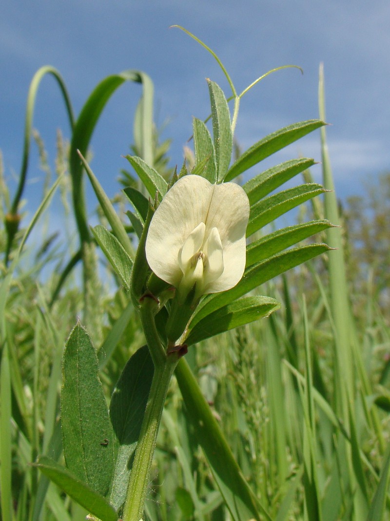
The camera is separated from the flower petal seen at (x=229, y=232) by 11.0 centimetres.
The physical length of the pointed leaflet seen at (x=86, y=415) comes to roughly 2.6 centimetres.
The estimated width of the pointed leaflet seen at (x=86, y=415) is 0.7 centimetres.
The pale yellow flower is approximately 1.5 centimetres in width.
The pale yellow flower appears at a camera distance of 10.8 centimetres.
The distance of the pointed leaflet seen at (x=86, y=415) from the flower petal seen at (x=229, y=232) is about 3.6 centimetres.
